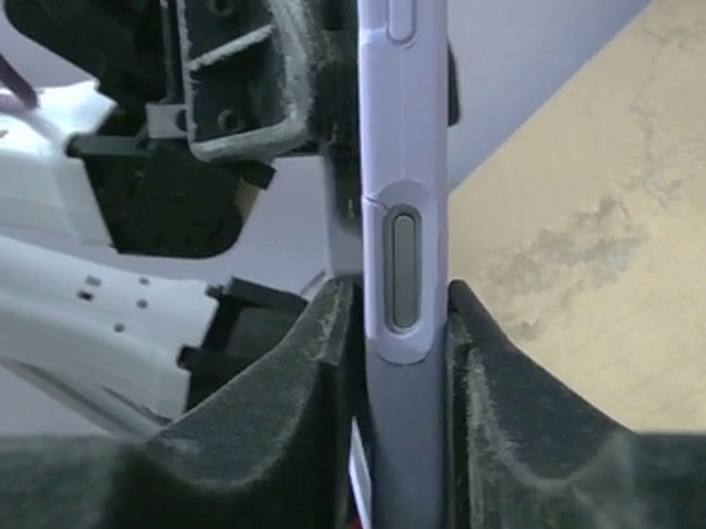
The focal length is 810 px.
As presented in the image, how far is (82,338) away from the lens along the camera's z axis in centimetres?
43.0

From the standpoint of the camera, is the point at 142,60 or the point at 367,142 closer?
the point at 367,142

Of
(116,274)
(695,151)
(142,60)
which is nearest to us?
(142,60)

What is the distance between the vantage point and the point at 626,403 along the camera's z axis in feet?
1.323

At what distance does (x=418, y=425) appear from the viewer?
0.382 feet

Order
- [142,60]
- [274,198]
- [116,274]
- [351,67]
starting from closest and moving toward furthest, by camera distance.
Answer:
1. [351,67]
2. [142,60]
3. [116,274]
4. [274,198]

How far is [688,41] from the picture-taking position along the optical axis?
1.817ft

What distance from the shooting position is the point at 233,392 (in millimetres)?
95

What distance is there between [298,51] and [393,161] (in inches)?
1.82

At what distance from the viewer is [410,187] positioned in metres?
0.106

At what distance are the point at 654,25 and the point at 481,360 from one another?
1.915ft

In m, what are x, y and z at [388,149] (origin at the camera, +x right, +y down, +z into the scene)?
(0.005, -0.015, 0.105)

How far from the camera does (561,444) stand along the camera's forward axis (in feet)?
0.248

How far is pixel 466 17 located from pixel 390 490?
59.9cm

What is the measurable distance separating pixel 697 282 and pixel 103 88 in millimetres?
304

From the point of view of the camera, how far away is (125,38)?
0.964ft

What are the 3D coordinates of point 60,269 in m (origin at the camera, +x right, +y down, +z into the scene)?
(-0.153, 0.002, 0.438)

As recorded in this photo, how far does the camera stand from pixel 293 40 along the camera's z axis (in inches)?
5.63

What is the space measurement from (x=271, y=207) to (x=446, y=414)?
64.1cm

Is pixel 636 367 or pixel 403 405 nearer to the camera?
pixel 403 405

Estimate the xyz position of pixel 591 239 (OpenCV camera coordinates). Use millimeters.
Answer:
(151, -16, 505)

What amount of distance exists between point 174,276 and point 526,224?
315mm

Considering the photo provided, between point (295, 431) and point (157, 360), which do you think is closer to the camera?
point (295, 431)
